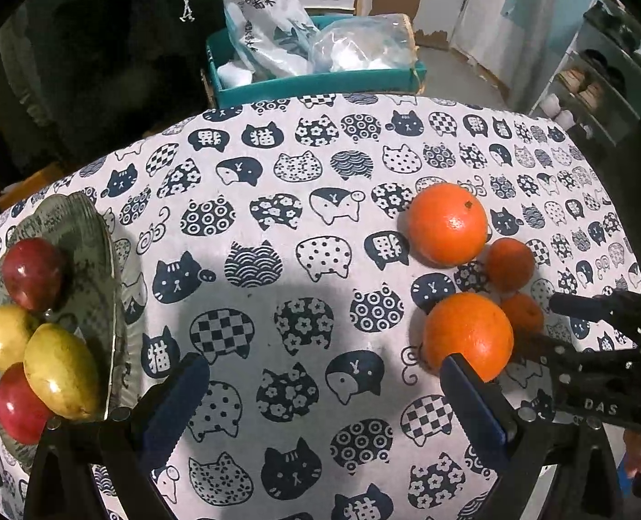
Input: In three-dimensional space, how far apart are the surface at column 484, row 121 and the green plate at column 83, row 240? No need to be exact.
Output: 19 in
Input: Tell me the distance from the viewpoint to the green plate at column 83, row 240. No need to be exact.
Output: 8 in
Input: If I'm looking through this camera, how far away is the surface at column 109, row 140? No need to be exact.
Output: 17 in
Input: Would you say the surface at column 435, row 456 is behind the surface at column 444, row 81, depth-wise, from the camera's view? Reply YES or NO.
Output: NO
